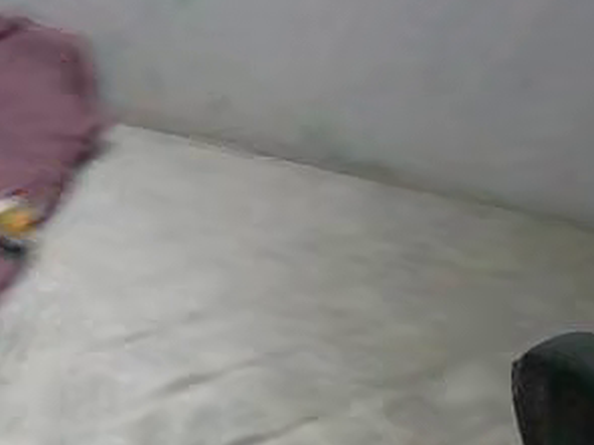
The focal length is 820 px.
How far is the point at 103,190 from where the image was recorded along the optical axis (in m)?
1.123

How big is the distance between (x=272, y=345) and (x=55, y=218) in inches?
13.06

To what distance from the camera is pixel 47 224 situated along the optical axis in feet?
3.231

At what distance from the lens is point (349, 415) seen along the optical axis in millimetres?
791

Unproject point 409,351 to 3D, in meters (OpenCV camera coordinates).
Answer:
(0.125, 0.145, 0.938)

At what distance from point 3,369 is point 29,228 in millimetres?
251

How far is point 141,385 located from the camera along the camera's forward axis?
2.442ft

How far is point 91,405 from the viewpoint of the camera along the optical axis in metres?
0.697

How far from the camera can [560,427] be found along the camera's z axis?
0.316 feet

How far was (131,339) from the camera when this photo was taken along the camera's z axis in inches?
31.92

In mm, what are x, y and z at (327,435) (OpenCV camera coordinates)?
(28, 196, 753)

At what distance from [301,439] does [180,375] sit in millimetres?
131

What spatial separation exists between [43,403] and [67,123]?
59.6 cm

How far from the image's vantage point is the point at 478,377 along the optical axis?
0.927m

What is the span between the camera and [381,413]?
809mm

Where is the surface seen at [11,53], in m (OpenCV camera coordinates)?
(-0.438, -0.260, 1.259)
